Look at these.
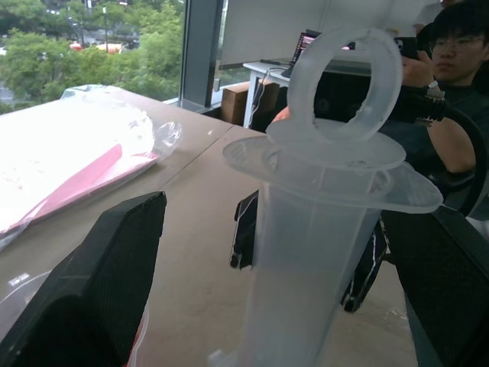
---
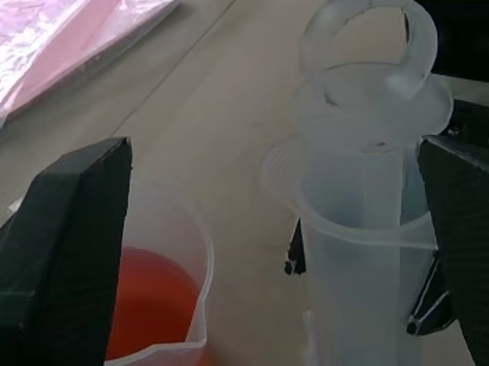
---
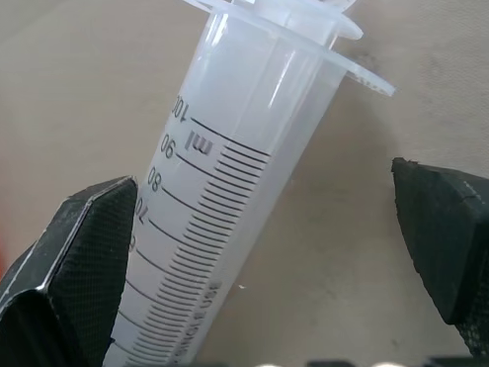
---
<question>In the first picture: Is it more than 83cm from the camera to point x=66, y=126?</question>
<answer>No.</answer>
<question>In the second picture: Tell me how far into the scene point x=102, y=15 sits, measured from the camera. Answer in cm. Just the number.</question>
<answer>47.9</answer>
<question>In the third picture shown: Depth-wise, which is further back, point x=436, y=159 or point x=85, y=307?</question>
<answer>point x=436, y=159</answer>
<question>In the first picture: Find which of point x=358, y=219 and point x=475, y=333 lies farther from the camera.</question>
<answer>point x=358, y=219</answer>
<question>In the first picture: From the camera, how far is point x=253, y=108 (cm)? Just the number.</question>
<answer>107.6</answer>
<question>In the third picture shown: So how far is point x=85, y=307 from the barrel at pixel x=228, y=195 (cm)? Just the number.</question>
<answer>3.8</answer>
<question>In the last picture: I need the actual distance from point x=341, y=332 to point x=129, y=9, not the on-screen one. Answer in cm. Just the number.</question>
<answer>11.4</answer>
